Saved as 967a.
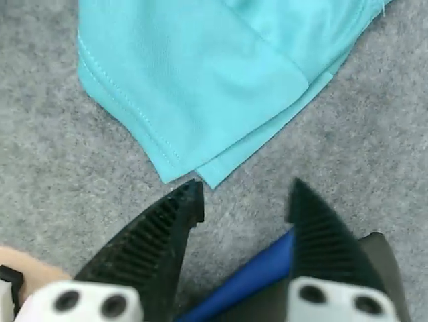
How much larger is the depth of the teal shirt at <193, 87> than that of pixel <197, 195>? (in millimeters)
~51 mm
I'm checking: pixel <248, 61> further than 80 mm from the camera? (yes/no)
yes
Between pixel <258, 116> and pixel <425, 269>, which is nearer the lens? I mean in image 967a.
pixel <258, 116>
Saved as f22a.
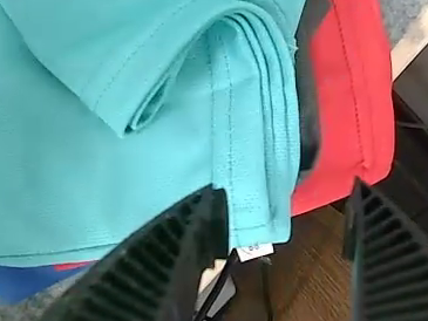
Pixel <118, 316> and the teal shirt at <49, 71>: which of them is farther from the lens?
the teal shirt at <49, 71>
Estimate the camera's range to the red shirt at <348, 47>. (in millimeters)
~220 mm
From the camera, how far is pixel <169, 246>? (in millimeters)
~113 mm
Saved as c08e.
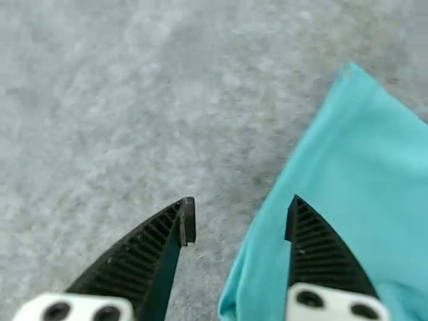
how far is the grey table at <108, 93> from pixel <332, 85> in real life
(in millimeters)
~113 mm
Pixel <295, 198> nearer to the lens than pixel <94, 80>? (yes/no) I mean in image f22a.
no
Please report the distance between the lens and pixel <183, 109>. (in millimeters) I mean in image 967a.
~181 mm
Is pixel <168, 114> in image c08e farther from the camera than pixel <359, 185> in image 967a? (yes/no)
no
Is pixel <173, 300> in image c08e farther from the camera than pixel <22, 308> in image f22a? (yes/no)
no
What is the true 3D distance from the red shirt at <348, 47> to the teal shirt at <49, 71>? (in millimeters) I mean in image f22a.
~120 mm
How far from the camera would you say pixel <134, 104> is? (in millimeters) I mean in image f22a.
~184 mm
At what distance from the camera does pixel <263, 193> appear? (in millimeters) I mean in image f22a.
~190 mm
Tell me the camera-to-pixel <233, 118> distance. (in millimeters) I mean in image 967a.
~189 mm
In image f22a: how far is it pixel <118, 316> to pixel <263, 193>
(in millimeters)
~103 mm
